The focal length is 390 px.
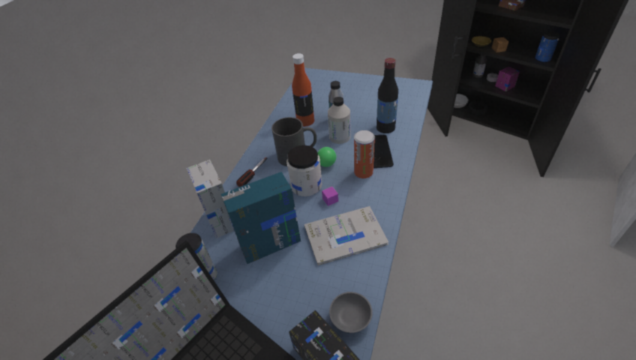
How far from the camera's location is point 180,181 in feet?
6.75

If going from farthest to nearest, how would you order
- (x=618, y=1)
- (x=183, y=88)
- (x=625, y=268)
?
(x=183, y=88), (x=625, y=268), (x=618, y=1)

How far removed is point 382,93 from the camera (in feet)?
3.64

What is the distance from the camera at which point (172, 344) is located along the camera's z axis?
0.73 m

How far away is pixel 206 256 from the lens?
822 millimetres

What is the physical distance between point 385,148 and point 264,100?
156.4 cm

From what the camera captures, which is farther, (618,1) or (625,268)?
(625,268)

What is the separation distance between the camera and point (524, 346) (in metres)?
1.34

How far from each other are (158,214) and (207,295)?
4.143 feet

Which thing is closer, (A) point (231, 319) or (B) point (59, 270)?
(A) point (231, 319)

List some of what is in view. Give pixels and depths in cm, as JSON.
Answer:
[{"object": "book", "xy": [345, 235], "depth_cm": 92.6}, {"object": "bottle", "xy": [339, 121], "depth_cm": 112.4}, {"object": "jar", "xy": [304, 170], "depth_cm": 96.7}]

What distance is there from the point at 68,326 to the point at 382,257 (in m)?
1.35

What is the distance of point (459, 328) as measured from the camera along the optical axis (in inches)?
55.18

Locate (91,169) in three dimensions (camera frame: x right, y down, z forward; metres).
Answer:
(-1.273, -0.057, 2.174)

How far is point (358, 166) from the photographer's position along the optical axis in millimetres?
1039

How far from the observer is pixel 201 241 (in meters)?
0.80

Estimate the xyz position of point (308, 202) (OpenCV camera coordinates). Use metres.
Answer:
(-0.025, 0.059, 1.025)

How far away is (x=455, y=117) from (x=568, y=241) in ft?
3.06
